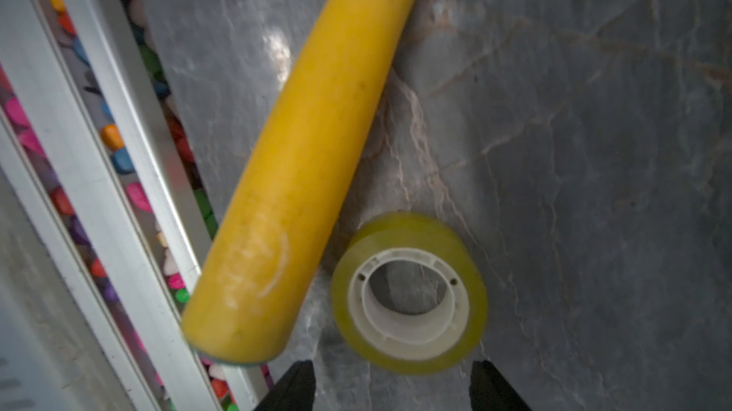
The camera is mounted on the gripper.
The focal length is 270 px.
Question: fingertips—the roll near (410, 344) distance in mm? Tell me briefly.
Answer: Straight-line range from the fingertips to the roll near (410, 344): 18 mm.

